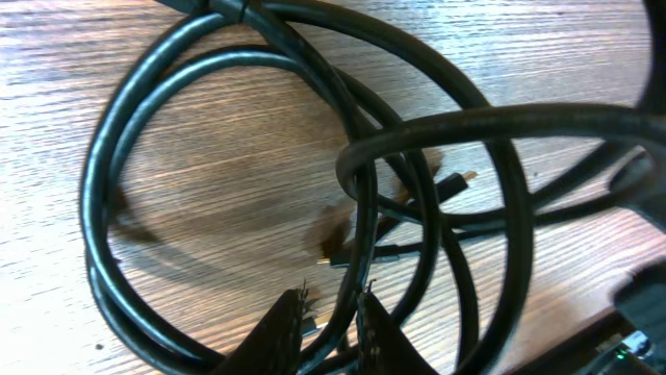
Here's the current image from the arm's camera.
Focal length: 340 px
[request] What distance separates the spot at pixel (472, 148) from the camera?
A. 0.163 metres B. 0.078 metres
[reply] A.
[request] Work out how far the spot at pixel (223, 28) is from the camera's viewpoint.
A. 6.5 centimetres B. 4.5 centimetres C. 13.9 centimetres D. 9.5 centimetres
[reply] D.
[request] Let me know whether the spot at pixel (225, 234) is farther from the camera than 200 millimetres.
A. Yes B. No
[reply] B.
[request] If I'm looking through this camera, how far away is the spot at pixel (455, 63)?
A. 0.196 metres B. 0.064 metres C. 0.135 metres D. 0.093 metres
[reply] C.
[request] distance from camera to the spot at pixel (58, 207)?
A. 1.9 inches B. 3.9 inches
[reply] B.
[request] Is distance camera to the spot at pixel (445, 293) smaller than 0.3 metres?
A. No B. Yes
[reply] B.
